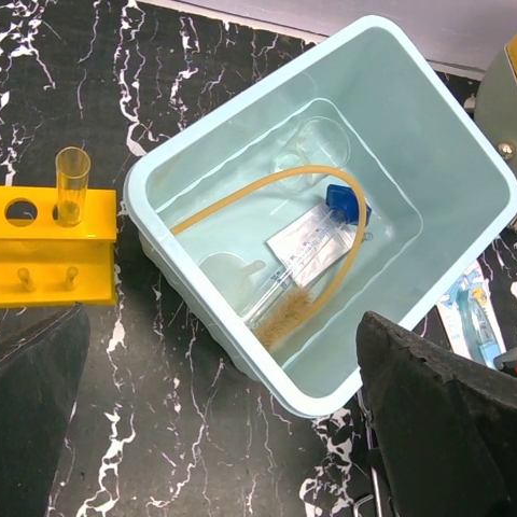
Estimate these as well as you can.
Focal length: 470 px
<question>What lateral correction lines the TCP up with the brush seen at (284,315)? Roughly is fine.</question>
<answer>right by 6 cm</answer>
<question>Of the blue-capped tube seen at (317,232) and the teal bin seen at (252,99), which is nearer to your fingertips?</question>
<answer>the teal bin</answer>
<question>How much more must the gripper move forward for its fingers to be level with the brush seen at (284,315)? Roughly is fine.</question>
<answer>17 cm</answer>
